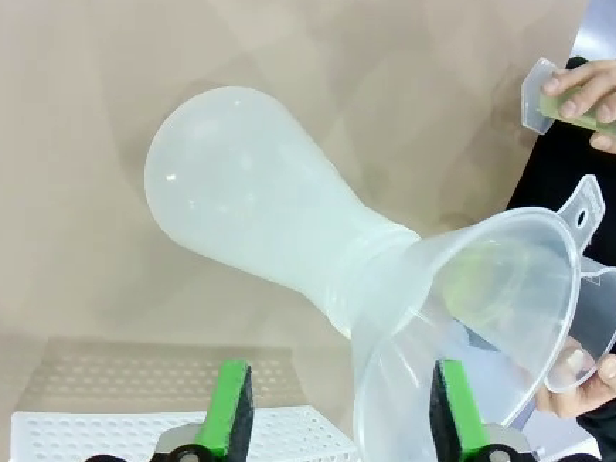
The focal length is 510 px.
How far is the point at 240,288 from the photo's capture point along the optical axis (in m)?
0.36

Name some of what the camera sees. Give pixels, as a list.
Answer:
- clear beaker (589,316)
- clear funnel (469,339)

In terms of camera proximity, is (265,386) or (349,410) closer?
(265,386)

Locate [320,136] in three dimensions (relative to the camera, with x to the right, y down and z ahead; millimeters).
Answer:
(9, -65, 350)

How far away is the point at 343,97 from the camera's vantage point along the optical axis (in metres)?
0.35

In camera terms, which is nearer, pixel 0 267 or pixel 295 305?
pixel 0 267

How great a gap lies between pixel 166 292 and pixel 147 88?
0.13 meters

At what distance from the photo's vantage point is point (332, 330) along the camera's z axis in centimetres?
42.9

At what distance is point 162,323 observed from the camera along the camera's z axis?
1.108 ft

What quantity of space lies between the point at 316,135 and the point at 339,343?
7.43 inches

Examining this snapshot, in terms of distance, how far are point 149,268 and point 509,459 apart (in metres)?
0.27

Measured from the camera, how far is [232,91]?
0.30 metres

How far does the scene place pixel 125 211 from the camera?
29.7 cm

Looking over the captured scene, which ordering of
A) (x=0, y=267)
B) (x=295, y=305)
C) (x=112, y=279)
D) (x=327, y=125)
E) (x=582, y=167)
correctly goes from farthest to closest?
(x=582, y=167) > (x=295, y=305) > (x=327, y=125) > (x=112, y=279) > (x=0, y=267)

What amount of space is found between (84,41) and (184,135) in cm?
8.2

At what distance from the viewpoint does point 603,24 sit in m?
1.91

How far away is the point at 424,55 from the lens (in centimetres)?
36.9

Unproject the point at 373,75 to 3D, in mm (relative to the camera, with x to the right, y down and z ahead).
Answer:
(46, -111, 353)
